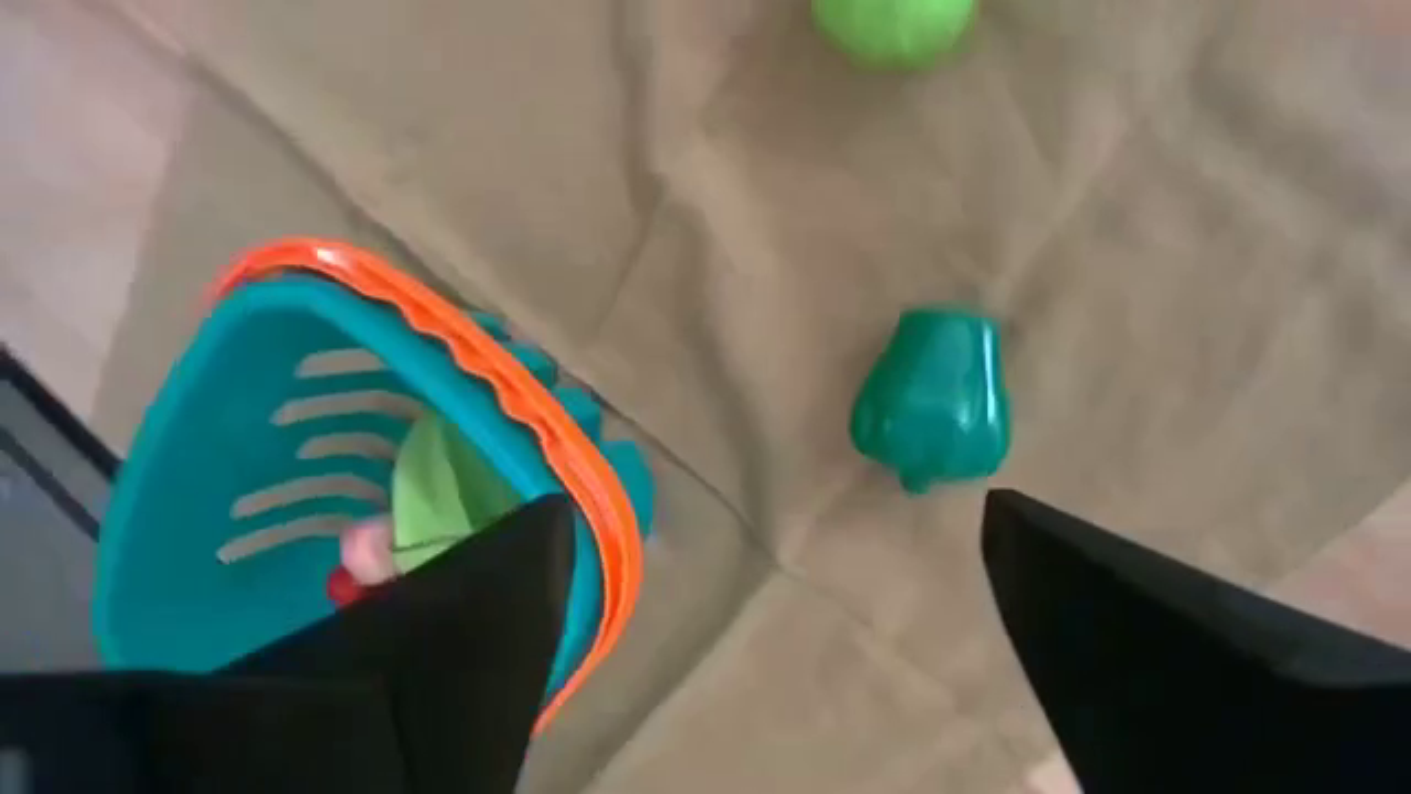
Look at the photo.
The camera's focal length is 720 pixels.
What does the pepper measure across? No need to be exact. Looks like 0.04 m.
I want to know how far the pepper is from the camera. No need to be exact. It's roughly 0.20 m from the lens.
